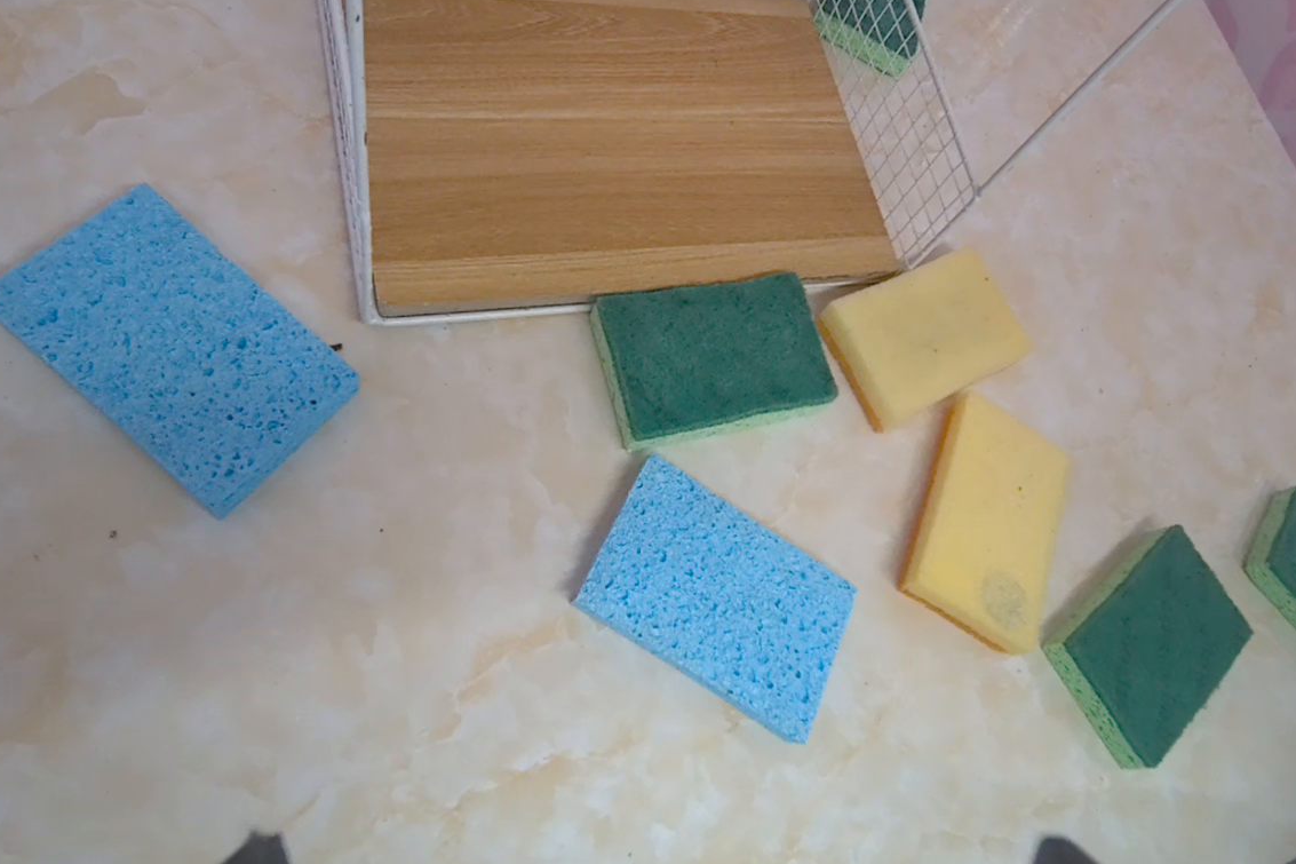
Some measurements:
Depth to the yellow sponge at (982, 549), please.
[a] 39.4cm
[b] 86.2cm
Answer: a
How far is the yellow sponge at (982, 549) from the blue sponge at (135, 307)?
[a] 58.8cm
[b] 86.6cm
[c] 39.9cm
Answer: c
